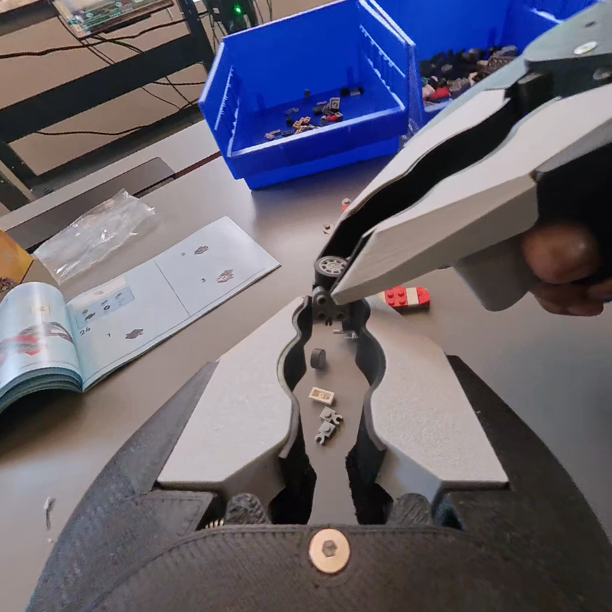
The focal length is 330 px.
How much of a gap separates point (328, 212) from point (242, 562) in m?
0.339

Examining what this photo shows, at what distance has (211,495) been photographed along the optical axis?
0.061 m

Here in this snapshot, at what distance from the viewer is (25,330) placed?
0.279m

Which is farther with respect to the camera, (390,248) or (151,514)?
(390,248)

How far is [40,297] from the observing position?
31.6cm

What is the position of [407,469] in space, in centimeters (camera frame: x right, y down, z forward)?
(2.1, 3.3, 6.3)

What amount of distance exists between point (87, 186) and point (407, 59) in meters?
0.510

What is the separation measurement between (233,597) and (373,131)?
40.3cm

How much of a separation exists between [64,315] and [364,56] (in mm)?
515

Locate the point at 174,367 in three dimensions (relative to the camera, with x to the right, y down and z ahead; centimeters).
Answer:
(-10.4, 5.1, 26.9)

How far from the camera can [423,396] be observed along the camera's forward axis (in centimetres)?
7.9

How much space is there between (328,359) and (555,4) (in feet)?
1.674

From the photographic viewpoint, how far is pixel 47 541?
0.666 ft

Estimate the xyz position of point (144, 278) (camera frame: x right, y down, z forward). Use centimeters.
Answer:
(-16.6, -2.7, 35.9)

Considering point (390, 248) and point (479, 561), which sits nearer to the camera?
point (479, 561)

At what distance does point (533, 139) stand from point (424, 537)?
0.110 metres

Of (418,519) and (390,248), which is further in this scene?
(390,248)

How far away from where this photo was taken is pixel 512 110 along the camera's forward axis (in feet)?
0.416

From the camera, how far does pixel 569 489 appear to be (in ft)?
0.185

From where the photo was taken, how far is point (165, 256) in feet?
1.239

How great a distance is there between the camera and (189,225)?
1.343 feet
